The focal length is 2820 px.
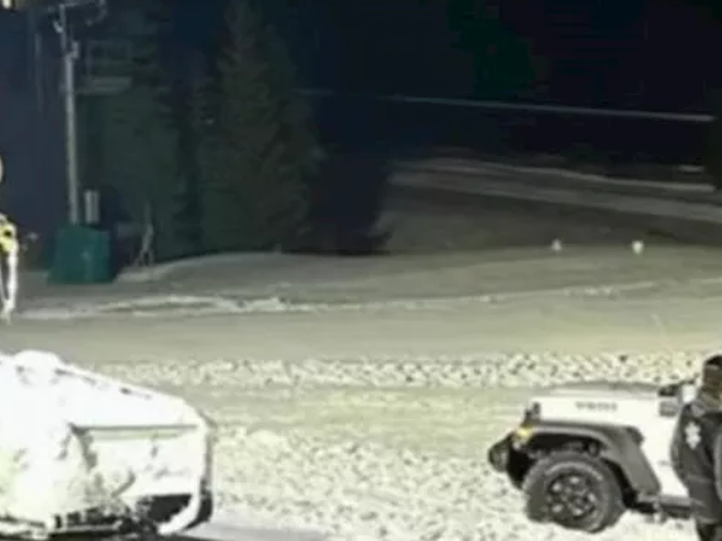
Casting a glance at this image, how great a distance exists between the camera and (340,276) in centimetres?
4063

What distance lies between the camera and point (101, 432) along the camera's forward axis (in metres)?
16.2

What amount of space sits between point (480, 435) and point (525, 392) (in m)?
3.32

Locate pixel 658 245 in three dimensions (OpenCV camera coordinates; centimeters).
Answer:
(459, -38, 4343)

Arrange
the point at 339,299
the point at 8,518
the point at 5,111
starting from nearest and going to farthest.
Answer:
1. the point at 8,518
2. the point at 339,299
3. the point at 5,111

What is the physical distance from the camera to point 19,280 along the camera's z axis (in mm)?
41610

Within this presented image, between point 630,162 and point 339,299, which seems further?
point 630,162

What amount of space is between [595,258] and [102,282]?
285 inches

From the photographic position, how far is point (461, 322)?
3405 cm

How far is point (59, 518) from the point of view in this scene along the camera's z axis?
632 inches

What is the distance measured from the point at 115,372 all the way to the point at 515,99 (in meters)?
36.2

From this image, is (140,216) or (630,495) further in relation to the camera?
(140,216)

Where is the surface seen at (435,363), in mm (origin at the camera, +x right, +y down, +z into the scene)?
(790, 991, 29927)

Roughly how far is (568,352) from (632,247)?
12.4m

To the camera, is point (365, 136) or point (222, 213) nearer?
point (222, 213)

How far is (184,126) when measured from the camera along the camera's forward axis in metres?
47.3

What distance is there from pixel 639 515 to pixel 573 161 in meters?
38.1

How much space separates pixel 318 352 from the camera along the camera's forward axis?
102 feet

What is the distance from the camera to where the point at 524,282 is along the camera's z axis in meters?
39.1

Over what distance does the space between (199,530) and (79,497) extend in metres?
2.06

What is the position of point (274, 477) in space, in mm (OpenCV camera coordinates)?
(-642, 1546, 21046)

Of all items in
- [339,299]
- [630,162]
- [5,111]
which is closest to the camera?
[339,299]

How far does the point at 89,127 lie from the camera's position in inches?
1808
